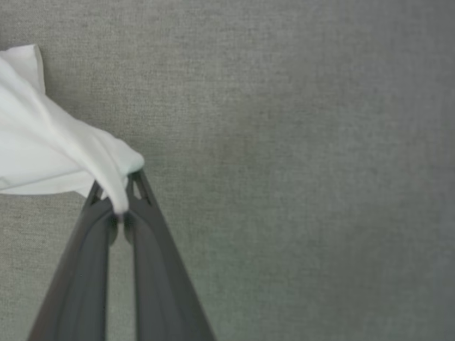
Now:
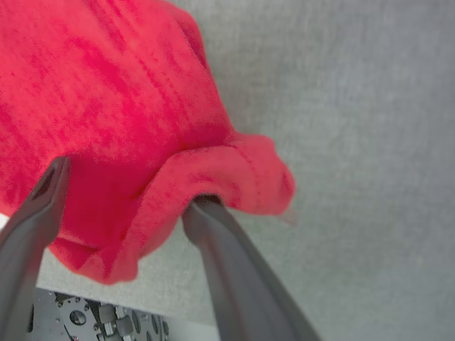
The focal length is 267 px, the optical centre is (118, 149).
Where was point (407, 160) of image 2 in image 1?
[316, 228]
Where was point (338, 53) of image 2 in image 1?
[237, 141]
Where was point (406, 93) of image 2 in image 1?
[302, 170]
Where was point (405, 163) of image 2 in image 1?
[315, 231]
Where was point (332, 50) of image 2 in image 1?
[231, 140]
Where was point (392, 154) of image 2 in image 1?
[301, 223]
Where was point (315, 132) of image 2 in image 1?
[229, 207]
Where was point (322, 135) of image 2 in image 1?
[236, 210]
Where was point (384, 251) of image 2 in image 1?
[314, 315]
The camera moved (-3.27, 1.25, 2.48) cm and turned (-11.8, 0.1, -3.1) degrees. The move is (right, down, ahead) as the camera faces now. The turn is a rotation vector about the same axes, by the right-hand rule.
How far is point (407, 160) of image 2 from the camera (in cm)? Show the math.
In image 1: (316, 228)
Lens distortion: too large to triangulate
Depth: about 11.8 cm
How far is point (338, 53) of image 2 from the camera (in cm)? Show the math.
In image 1: (237, 141)
Lens distortion: too large to triangulate
Depth: about 11.5 cm
